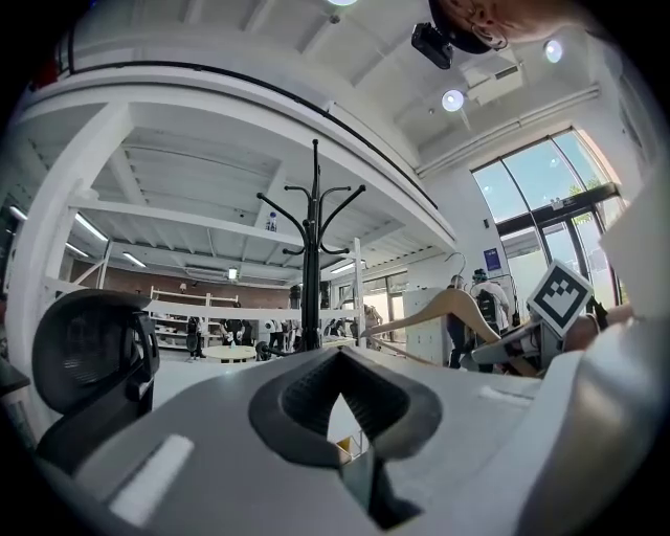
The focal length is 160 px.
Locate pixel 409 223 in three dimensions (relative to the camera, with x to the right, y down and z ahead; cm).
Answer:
(104.9, -63.8, 212.3)

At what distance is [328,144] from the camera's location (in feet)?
3.902

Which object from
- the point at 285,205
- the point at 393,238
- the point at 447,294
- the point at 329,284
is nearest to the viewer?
the point at 447,294

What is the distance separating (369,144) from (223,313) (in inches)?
109.19

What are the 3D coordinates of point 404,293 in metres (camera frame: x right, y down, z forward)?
(1.653, 0.643, 3.679)

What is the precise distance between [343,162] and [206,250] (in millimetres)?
1328

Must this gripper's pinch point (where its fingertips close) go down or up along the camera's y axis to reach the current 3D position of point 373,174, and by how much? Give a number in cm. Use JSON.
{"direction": "up", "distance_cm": 104.2}

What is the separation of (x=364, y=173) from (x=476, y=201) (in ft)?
10.893

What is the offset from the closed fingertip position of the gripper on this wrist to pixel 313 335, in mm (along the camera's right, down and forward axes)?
(-74, 137, 308)

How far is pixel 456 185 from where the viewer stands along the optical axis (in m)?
3.144

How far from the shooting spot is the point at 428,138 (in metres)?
3.364

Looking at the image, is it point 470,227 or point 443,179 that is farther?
point 443,179

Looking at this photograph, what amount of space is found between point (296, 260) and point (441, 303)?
1114 millimetres

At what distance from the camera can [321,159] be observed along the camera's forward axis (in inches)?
45.47

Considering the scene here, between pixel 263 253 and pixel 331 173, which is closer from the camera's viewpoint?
pixel 263 253

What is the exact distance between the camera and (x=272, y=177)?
1.402m

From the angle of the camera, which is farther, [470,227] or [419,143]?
[419,143]

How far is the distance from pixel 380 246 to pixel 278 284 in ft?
10.495

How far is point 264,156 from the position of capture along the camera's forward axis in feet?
4.268

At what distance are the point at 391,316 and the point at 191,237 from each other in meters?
4.936

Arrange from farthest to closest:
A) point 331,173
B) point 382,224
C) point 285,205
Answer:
point 382,224
point 285,205
point 331,173

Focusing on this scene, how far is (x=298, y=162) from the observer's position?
3.818 feet

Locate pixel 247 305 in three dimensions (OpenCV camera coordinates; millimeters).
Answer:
(-2617, 1102, 4189)

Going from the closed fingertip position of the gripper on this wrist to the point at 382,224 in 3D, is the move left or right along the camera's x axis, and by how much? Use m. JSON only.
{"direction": "right", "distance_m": 0.785}

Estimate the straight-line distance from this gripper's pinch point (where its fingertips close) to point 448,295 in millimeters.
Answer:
249

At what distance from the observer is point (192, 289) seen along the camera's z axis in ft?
10.958

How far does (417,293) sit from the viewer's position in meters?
3.421
